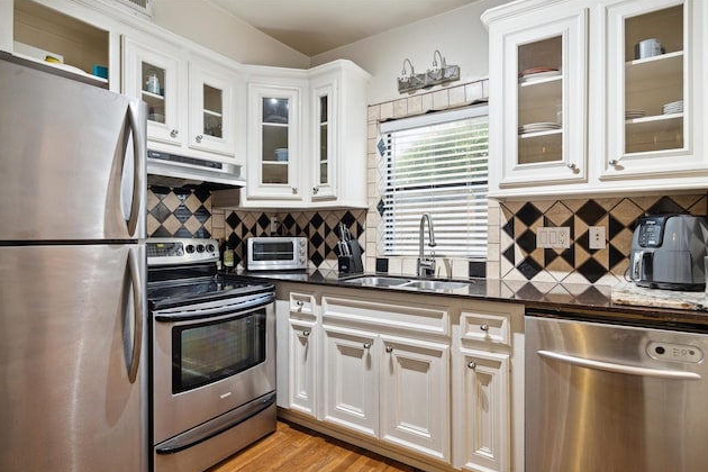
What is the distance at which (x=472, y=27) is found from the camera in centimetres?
243

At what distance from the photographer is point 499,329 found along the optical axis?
1.65m

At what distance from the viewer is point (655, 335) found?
133cm

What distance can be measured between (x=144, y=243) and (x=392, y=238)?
162 centimetres

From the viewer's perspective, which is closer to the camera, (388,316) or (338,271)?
(388,316)

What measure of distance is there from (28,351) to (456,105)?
2411 mm

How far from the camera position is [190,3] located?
2462mm

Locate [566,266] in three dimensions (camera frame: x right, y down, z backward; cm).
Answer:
(114, 17, -209)

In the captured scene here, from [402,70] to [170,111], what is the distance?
4.97 feet

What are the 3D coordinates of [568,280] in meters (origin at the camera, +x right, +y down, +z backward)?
(1.14, 0.24, -2.08)

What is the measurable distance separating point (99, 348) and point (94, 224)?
47 centimetres

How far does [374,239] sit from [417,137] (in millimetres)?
765

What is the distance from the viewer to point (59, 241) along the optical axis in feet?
4.49

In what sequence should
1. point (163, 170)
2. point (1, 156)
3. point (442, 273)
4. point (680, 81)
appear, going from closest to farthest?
point (1, 156) < point (680, 81) < point (163, 170) < point (442, 273)

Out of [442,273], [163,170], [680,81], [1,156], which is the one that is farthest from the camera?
[442,273]

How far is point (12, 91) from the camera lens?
4.16ft

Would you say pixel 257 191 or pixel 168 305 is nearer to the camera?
pixel 168 305

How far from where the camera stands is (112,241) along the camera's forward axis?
4.95 feet

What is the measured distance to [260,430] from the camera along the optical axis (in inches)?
86.0

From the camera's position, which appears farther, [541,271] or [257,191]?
[257,191]

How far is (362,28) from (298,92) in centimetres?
65

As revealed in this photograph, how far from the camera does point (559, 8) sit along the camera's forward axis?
1.81m

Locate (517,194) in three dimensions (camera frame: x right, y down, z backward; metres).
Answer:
(0.81, -0.20, -1.94)
